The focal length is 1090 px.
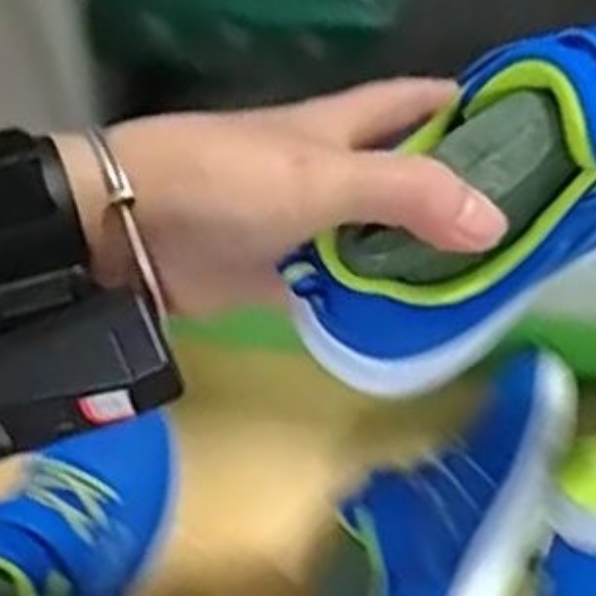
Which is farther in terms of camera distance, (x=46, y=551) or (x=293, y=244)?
(x=46, y=551)

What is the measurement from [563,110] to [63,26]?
0.240m

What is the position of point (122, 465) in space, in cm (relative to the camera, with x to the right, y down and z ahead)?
(-9.4, 9.0, 59.0)

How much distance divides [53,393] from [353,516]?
0.288 meters

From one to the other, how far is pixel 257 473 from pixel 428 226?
0.354 metres

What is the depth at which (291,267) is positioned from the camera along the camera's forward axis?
341 millimetres

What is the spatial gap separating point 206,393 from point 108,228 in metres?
0.344

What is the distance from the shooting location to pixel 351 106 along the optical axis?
38.4cm

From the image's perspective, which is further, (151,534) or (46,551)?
(151,534)

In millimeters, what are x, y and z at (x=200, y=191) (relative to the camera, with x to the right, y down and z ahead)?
(-28, -31, 325)

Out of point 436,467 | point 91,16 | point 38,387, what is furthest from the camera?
point 436,467

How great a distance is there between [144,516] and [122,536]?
0.022 metres

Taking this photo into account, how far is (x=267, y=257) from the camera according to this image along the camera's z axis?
1.122 ft

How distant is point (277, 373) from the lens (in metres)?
0.659

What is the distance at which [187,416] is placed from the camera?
662mm

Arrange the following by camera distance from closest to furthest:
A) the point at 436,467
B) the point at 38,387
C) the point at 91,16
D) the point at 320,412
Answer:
the point at 38,387 → the point at 91,16 → the point at 436,467 → the point at 320,412

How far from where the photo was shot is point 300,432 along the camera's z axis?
0.648m

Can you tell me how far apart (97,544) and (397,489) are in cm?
16.2

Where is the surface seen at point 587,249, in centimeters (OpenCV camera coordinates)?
(10.5, -1.7, 39.4)

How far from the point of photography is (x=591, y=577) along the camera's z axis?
20.16 inches

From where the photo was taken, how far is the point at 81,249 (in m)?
0.331

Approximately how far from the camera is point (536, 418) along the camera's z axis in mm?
559

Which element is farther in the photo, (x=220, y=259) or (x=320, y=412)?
(x=320, y=412)
